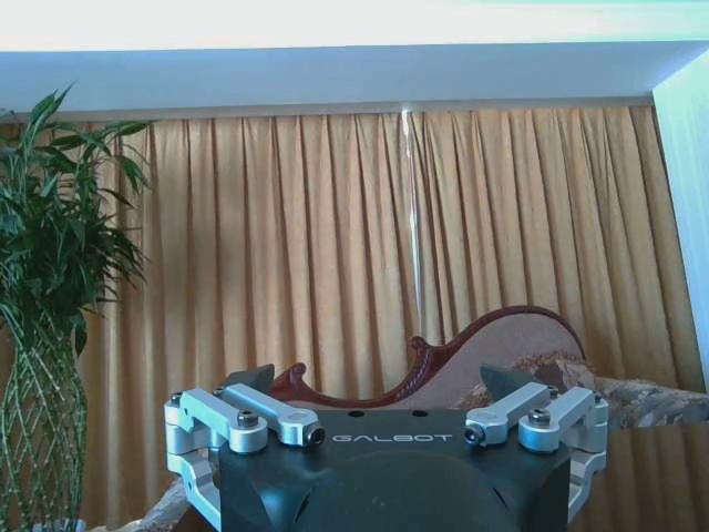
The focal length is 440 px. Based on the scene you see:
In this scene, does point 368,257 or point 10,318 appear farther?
point 368,257

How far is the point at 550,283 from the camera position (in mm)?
2688

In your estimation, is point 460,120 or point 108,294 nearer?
point 108,294

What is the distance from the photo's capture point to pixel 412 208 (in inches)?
104.42

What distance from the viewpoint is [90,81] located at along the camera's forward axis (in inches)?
79.73

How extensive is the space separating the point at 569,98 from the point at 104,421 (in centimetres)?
332.6

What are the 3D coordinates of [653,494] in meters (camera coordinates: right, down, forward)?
(1.759, 1.325, 2.564)

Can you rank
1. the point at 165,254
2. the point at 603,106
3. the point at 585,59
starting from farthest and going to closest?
the point at 603,106 > the point at 165,254 > the point at 585,59

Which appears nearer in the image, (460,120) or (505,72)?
(505,72)

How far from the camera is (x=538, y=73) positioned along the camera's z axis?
224.8 cm

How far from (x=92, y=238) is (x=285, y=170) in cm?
117.2

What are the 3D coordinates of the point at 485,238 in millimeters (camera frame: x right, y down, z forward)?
(804, -205, 2711)

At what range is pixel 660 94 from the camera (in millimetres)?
2424

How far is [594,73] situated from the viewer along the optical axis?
2271mm

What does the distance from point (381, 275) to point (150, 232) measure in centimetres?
136.7

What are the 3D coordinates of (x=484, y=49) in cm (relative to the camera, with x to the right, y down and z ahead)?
(58.9, -102.3, 199.0)

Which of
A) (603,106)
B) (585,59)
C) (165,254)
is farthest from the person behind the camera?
(603,106)

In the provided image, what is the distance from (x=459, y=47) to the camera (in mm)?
1956

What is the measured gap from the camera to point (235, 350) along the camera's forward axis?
2481 millimetres

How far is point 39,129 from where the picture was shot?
1.750m

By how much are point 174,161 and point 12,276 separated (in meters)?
1.163

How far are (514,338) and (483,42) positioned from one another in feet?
4.423

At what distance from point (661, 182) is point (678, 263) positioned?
1.758 ft
